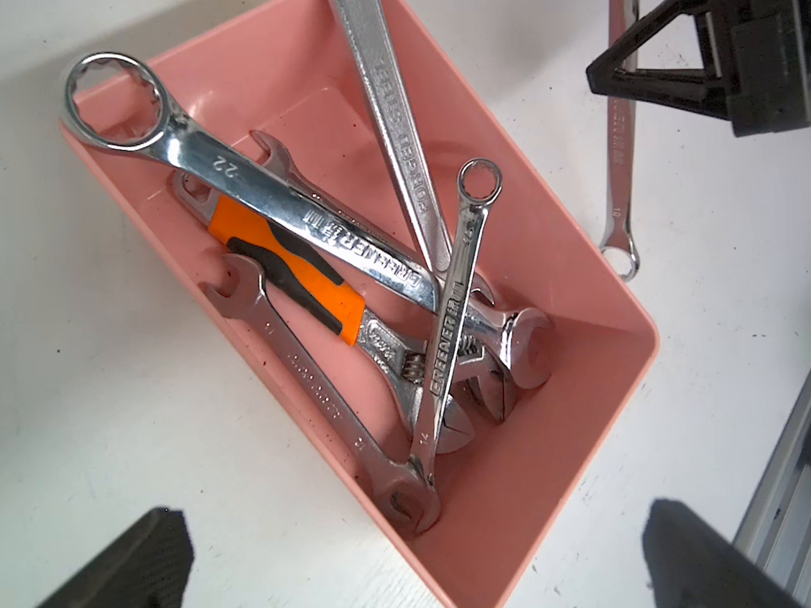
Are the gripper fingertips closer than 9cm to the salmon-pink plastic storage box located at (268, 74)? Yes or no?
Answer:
No.
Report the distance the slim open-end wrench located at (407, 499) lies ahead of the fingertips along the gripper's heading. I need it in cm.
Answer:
About 10.6cm.
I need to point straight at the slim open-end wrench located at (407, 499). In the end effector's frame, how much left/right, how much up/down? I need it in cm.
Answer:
0.7cm left, 13.0cm down.
